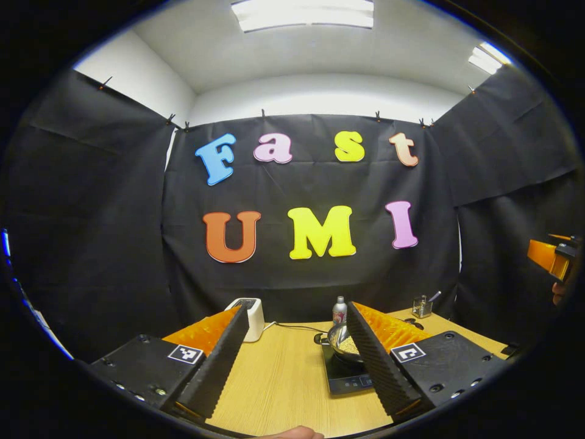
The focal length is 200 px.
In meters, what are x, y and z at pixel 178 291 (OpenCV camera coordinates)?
(-0.654, 0.454, 0.900)

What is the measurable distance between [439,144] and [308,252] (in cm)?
134.0

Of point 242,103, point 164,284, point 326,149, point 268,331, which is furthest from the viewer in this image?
point 242,103

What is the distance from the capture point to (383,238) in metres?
0.984

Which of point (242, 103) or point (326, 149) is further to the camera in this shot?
point (242, 103)

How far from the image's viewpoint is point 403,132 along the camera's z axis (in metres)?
1.118

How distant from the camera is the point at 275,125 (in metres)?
1.078

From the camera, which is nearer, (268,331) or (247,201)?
(268,331)

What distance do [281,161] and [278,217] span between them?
0.356 m

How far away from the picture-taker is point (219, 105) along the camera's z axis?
1445 millimetres

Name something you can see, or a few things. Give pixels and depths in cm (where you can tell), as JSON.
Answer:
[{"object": "black induction cooktop", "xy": [348, 377]}, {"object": "steel pot", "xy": [343, 341]}, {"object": "small glass holder", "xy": [421, 305]}, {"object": "wooden table", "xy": [284, 378]}, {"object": "white toaster", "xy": [251, 317]}, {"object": "bottle", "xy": [339, 310], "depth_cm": 64.2}]

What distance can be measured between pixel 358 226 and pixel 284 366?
836 mm

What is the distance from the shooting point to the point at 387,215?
3.333ft

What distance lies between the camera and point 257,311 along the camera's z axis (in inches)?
26.07

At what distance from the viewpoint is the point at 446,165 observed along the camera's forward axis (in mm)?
1038

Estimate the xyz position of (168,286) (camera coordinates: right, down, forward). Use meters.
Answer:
(-0.711, 0.423, 0.887)

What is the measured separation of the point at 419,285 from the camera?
874 millimetres

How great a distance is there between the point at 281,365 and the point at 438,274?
3.275ft
